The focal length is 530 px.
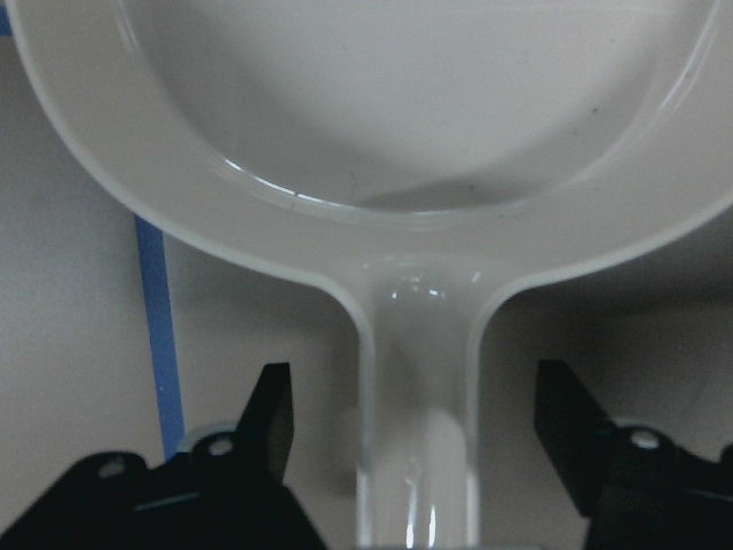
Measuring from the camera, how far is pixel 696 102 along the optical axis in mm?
176

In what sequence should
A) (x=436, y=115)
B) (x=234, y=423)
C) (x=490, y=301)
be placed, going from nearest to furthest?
(x=234, y=423)
(x=490, y=301)
(x=436, y=115)

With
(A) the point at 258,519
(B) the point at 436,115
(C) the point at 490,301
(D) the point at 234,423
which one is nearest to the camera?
(A) the point at 258,519

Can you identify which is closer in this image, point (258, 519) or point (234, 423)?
point (258, 519)

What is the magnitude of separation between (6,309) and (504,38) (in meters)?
0.206

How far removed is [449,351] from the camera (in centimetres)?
16.3

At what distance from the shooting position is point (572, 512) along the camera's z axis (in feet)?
0.661

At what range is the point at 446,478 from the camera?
16.7 cm

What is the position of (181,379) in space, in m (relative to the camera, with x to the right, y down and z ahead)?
(-0.072, 0.040, 0.199)

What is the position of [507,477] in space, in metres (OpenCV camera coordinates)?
(0.052, 0.077, 0.200)

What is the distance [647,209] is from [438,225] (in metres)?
0.067

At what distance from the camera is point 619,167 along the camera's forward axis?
18.1 cm

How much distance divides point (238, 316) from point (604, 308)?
134mm

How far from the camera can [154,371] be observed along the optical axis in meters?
0.200

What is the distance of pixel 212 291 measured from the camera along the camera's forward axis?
0.641 feet

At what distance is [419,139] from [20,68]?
145mm

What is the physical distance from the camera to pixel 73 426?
202 millimetres

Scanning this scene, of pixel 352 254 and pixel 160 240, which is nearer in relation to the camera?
pixel 352 254

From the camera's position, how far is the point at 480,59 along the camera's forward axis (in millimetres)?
182

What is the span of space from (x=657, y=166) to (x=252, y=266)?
135mm

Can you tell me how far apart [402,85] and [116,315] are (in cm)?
13.5

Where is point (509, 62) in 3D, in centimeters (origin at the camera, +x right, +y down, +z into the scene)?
(4.7, -7.3, 18.2)

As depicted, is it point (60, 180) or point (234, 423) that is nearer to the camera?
point (234, 423)
